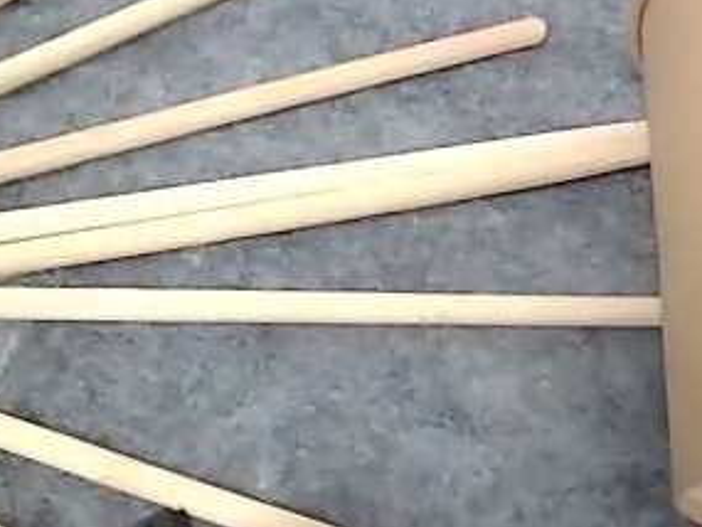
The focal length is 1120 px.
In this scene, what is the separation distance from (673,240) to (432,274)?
0.045m

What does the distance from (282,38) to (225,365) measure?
0.071 meters

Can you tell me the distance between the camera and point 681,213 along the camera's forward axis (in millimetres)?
168

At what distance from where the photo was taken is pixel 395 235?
20.3 centimetres

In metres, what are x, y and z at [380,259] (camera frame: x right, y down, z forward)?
(0.005, -0.001, 0.200)

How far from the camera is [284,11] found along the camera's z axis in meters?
0.226

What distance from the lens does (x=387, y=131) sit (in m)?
0.214

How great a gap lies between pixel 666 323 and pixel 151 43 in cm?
11.1

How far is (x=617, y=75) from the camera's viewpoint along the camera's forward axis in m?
0.225

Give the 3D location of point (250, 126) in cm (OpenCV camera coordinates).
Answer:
(-1.9, -2.6, 21.2)

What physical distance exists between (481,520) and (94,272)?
0.078m

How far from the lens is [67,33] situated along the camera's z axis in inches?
8.51

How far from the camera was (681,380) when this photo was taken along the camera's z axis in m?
0.162

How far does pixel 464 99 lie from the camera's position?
0.219 metres

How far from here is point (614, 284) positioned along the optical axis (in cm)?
20.2

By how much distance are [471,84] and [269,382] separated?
7.4 cm

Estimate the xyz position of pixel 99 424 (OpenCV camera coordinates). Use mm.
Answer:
(-41, 26, 180)
